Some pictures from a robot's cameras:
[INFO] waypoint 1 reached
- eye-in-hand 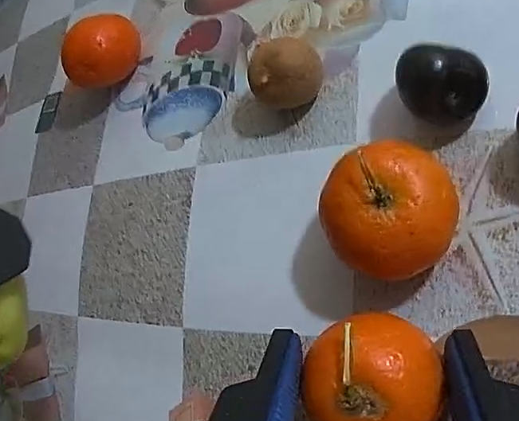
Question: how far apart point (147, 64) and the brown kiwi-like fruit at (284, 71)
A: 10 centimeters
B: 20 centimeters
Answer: A

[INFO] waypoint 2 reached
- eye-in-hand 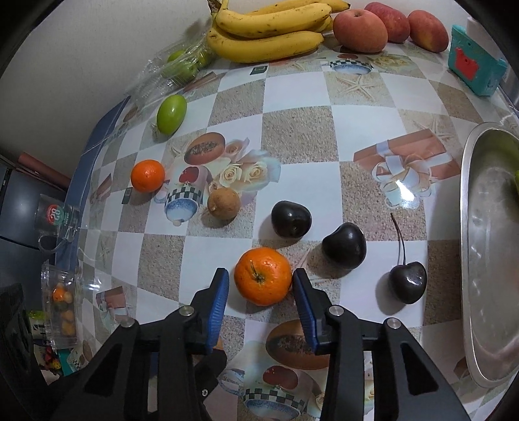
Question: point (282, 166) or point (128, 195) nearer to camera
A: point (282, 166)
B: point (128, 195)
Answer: A

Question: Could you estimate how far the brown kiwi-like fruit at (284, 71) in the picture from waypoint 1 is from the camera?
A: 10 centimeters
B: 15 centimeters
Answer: B

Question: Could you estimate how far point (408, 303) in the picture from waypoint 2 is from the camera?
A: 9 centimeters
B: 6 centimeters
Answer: A

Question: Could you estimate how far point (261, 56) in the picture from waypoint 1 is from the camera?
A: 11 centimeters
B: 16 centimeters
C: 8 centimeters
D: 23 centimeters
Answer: B

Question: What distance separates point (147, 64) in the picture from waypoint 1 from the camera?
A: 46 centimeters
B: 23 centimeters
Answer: B

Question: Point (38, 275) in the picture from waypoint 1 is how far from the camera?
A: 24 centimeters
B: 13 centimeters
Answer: A

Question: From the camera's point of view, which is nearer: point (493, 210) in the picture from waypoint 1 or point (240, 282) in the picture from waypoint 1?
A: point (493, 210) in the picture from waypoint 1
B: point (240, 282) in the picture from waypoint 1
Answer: A

